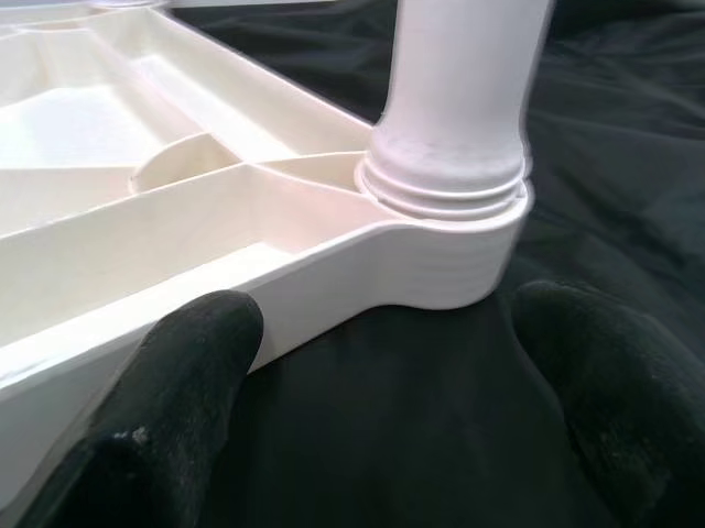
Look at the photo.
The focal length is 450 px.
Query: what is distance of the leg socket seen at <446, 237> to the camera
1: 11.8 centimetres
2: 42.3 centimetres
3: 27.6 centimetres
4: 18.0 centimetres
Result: 1: 11.8 centimetres
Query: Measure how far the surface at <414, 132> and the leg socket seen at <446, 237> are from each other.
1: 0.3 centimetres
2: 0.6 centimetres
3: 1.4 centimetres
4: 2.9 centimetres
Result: 4: 2.9 centimetres
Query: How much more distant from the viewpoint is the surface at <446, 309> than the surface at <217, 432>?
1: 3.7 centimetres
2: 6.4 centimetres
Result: 2: 6.4 centimetres
